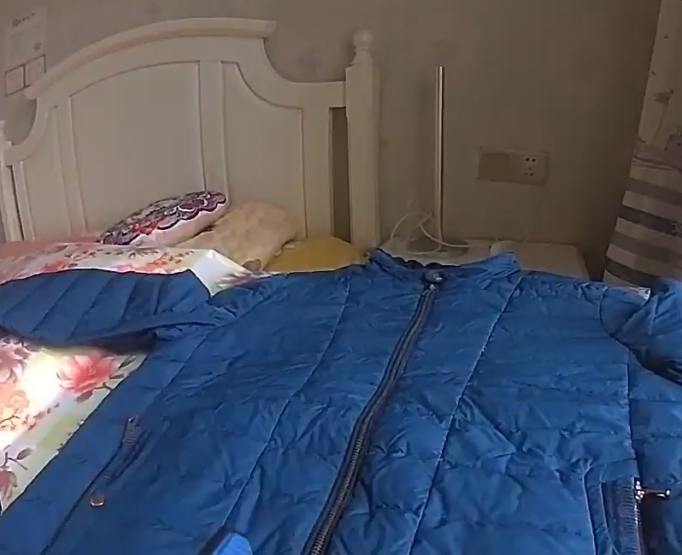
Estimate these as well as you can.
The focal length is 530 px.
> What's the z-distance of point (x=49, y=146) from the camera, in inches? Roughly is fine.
65 in.
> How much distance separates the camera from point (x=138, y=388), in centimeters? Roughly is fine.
40 cm.
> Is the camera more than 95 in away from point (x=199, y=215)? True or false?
False.
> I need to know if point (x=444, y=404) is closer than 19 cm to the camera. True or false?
False.
